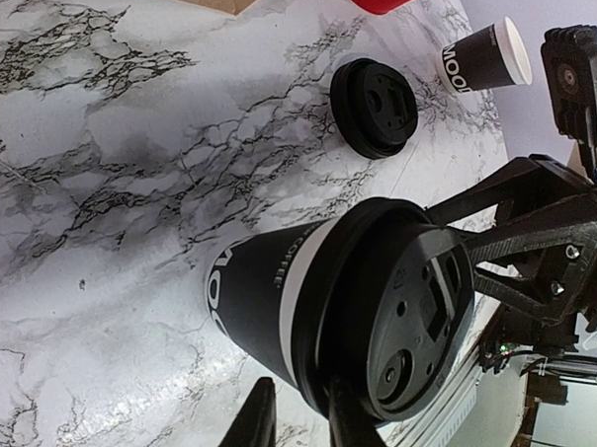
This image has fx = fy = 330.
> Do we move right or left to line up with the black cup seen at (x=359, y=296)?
right
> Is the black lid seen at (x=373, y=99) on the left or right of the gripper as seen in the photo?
right
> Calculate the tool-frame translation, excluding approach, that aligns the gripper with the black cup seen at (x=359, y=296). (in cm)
right by 1.6 centimeters; up by 2.9 centimeters
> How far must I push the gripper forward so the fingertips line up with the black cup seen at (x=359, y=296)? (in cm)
approx. 1.1 centimeters
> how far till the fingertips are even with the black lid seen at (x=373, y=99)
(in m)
approx. 0.205 meters
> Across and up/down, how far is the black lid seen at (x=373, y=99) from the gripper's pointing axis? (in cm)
right by 5.8 centimeters; up by 6.8 centimeters
